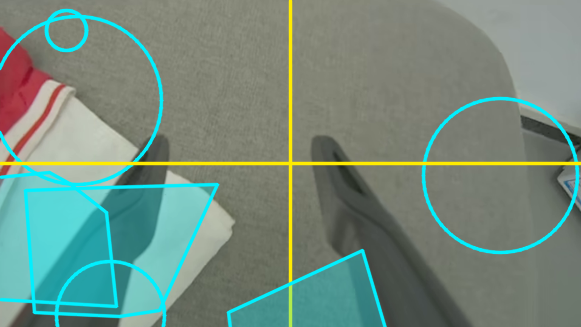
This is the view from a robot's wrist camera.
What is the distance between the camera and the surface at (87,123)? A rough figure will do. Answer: 193 mm or so.
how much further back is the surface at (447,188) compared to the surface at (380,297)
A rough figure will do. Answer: Roughly 211 mm farther from the camera.
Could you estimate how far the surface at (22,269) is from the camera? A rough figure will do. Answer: It's about 167 mm away.
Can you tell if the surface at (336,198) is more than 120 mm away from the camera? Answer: No.
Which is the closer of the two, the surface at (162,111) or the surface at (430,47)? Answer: The surface at (162,111) is the nearer one.
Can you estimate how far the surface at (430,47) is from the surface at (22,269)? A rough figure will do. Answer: Roughly 341 mm in a straight line.
